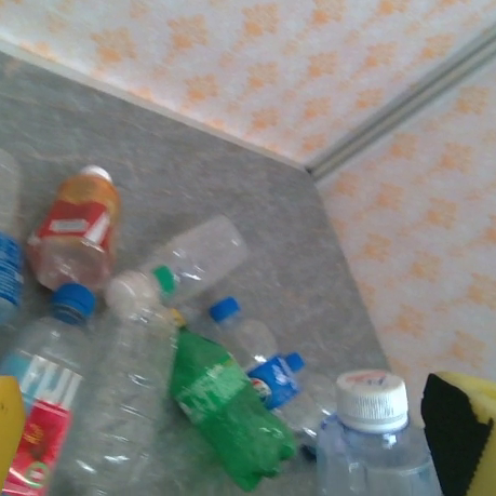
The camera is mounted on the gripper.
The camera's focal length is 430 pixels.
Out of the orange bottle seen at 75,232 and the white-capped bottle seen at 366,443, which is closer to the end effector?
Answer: white-capped bottle
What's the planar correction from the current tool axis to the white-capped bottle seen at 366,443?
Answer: right 6.6 cm, down 9.4 cm
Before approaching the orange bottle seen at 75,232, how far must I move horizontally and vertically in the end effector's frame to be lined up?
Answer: left 10.7 cm, down 5.9 cm
